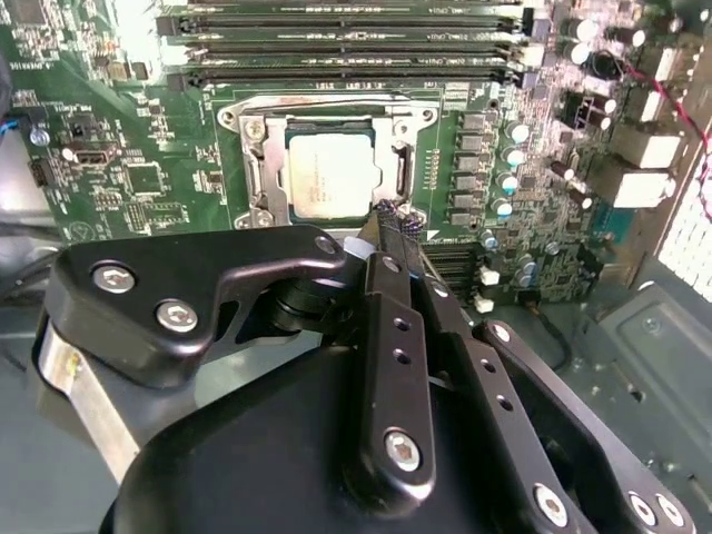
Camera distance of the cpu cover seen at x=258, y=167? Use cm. 21.2 cm
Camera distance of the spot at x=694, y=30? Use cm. 18.7 cm
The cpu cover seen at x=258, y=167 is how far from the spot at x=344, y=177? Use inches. 1.6 in
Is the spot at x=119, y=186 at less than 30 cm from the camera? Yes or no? Yes
